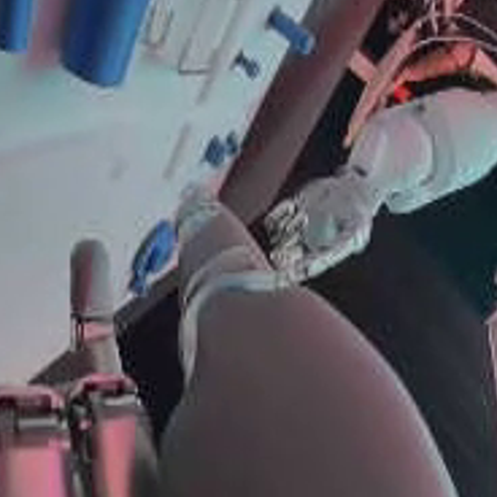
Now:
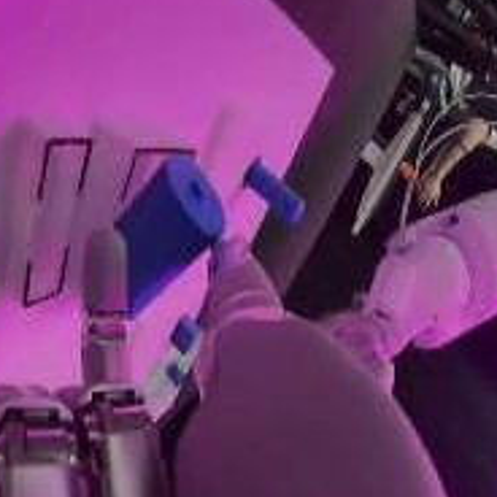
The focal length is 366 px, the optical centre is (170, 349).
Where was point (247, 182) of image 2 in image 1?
[270, 24]
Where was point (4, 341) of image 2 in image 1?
[107, 86]
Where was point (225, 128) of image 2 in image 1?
out of view
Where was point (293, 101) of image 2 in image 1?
out of view
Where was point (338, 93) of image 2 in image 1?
out of view
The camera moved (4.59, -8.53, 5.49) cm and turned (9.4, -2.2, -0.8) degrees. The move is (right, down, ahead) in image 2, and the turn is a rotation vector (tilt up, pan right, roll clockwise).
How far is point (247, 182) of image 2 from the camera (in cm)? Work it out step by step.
Match in image 1: (270, 24)
Lens distortion: too large to triangulate
Depth ≈ 23.9 cm
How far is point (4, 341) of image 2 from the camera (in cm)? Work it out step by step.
Match in image 1: (107, 86)
Lens distortion: too large to triangulate
Depth ≈ 15.0 cm
